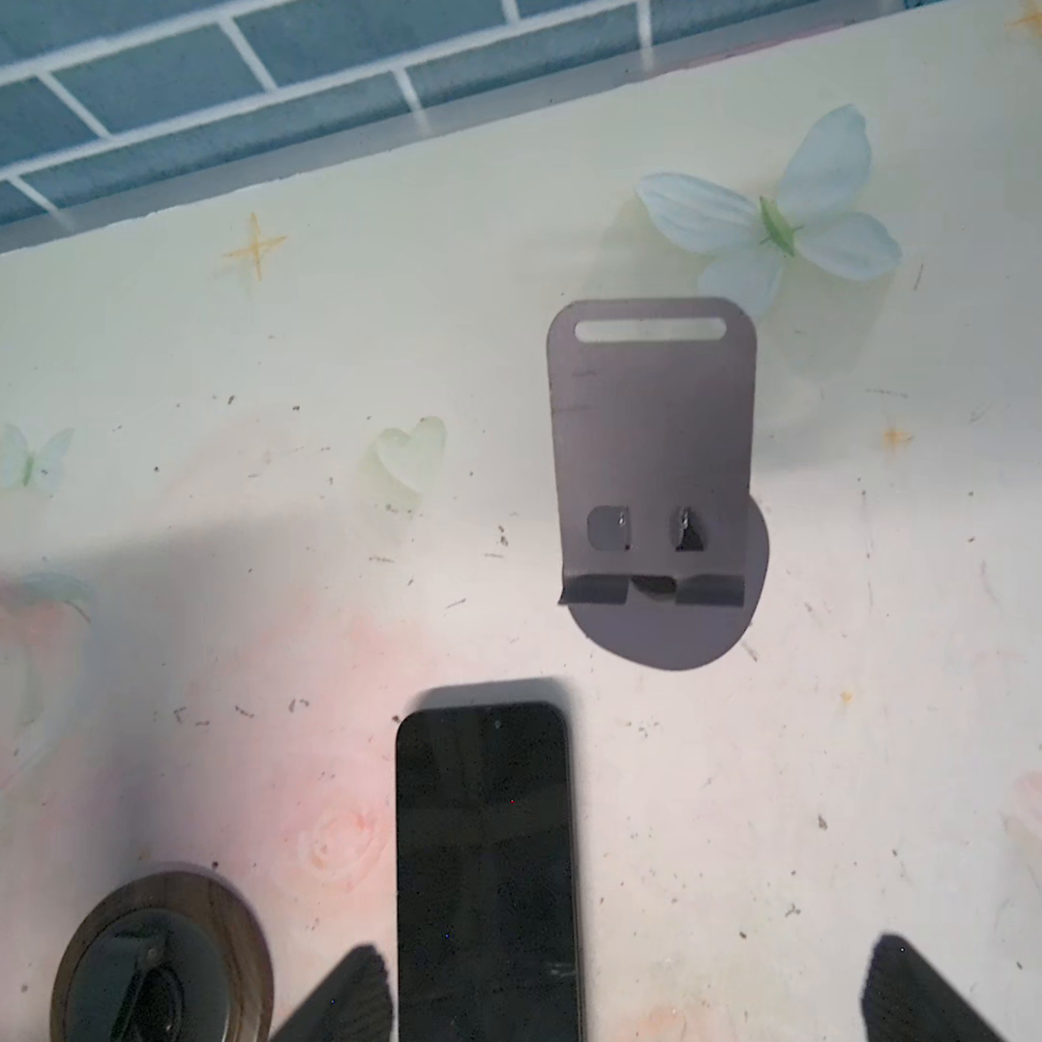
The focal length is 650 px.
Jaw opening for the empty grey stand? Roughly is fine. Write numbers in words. six centimetres
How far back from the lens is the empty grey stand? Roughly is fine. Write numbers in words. twenty centimetres
